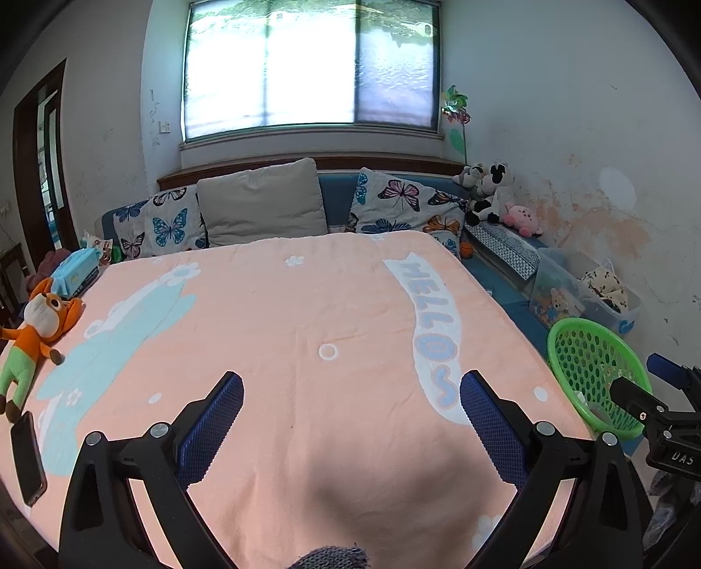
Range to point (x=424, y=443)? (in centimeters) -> 23.2cm
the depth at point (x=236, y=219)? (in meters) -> 1.143m
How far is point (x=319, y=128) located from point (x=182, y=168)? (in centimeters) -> 110.0cm
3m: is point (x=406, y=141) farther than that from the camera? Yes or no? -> no
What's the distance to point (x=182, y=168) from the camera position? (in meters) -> 1.615m
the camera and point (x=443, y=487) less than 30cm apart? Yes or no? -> yes
